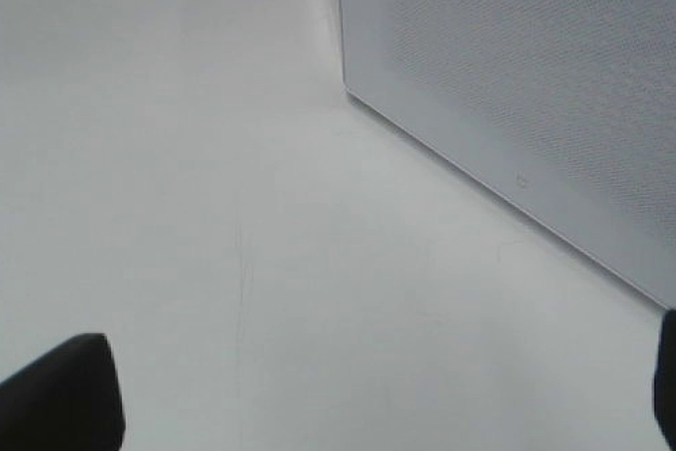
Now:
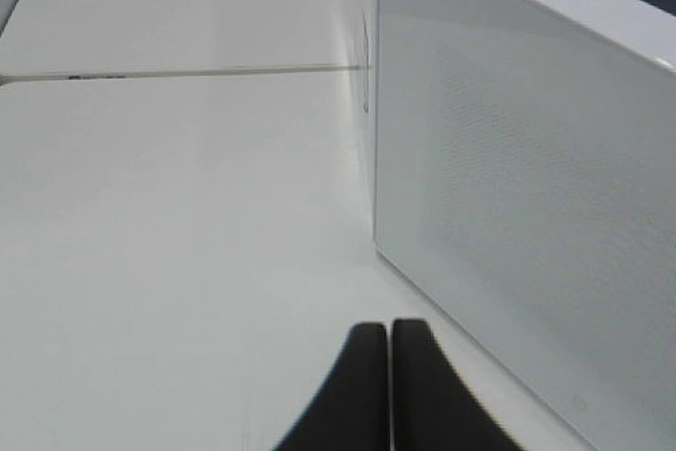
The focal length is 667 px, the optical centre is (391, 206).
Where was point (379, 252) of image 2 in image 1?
[348, 92]
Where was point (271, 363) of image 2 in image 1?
[255, 182]
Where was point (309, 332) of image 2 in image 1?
[287, 159]
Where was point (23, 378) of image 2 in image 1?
[34, 201]
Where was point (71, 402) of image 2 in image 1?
[78, 217]
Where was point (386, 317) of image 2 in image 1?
[356, 145]
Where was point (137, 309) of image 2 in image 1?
[132, 147]
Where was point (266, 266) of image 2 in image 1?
[246, 111]
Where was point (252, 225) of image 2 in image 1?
[232, 81]
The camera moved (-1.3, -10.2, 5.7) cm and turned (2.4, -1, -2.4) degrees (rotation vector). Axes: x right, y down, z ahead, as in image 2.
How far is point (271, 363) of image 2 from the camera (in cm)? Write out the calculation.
In image 1: (255, 182)
Lens distortion: small
Without the rotation = (255, 182) rotated by (-2.4, 1, 2.4) degrees = (268, 205)
Parallax in y = 205 - 363 = -158 px
Pixels from centre = 205 - 206 = -1 px
Depth = (focal length · move down - pixels from centre · move ahead) / parallax = (667 · (-10.2) - (-1) · 5.7) / (-158) = (-6803.4 - (-5.7)) / (-158) = -6797.7 / (-158) = 43.0 cm
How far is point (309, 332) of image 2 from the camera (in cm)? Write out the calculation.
In image 1: (287, 159)
Lens distortion: small
Without the rotation = (287, 159) rotated by (-2.4, 1, 2.4) degrees = (301, 183)
Parallax in y = 183 - 332 = -149 px
Pixels from centre = 183 - 206 = -23 px
Depth = (focal length · move down - pixels from centre · move ahead) / parallax = (667 · (-10.2) - (-23) · 5.7) / (-149) = (-6803.4 - (-131.1)) / (-149) = -6672.3 / (-149) = 44.8 cm
